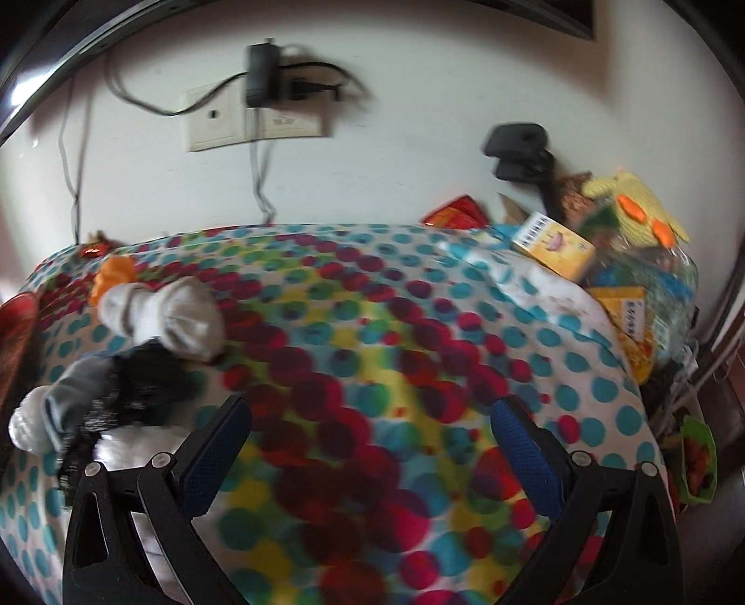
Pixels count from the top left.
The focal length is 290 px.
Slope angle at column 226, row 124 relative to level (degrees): 88°
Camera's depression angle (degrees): 40°
